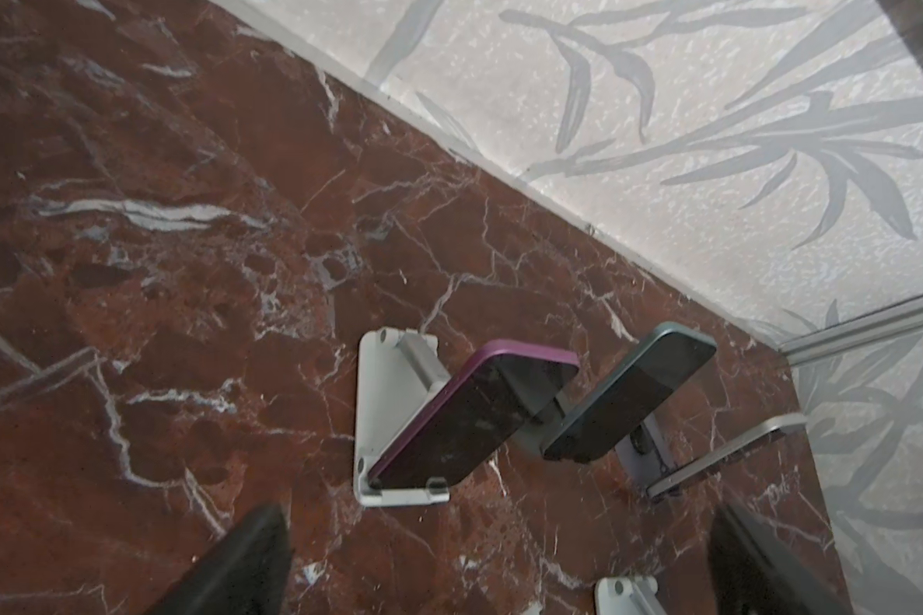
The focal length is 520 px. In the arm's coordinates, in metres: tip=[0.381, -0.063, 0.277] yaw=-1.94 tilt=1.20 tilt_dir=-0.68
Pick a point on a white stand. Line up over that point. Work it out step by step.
White stand: pixel (390, 386)
Spot straight below the gripper: (161, 605)
Offset right in the image: about 0.106 m
Offset up in the image: about 0.126 m
Image right, in the arm's axes = (cos(yaw), sin(yaw)) = (cos(-1.94), sin(-1.94)) = (-0.361, -0.933)
Image up, in the arm's axes = (-sin(yaw), cos(yaw)) = (0.933, -0.361)
Move = offset right * image right + offset up * image up = 0.106 * (-0.361, -0.933) + 0.126 * (0.933, -0.361) = (0.079, -0.144) m
Goal = tip + move = (0.381, -0.063) + (0.079, -0.144) = (0.460, -0.207) m
Distance to move = sqrt(0.079^2 + (-0.144)^2) = 0.164 m
Lined up already (within 0.02 m)? 0.164 >= 0.02, so no
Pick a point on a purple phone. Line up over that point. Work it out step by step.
Purple phone: pixel (510, 380)
Spot straight below the gripper: (161, 605)
Offset right in the image: about 0.114 m
Offset up in the image: about 0.093 m
Image right, in the arm's axes = (cos(yaw), sin(yaw)) = (cos(-1.94), sin(-1.94)) = (-0.361, -0.933)
Image up, in the arm's axes = (-sin(yaw), cos(yaw)) = (0.933, -0.361)
Move = offset right * image right + offset up * image up = 0.114 * (-0.361, -0.933) + 0.093 * (0.933, -0.361) = (0.046, -0.140) m
Goal = tip + move = (0.381, -0.063) + (0.046, -0.140) = (0.427, -0.203) m
Distance to move = sqrt(0.046^2 + (-0.140)^2) = 0.147 m
Lined up already (within 0.02 m)? 0.147 >= 0.02, so no
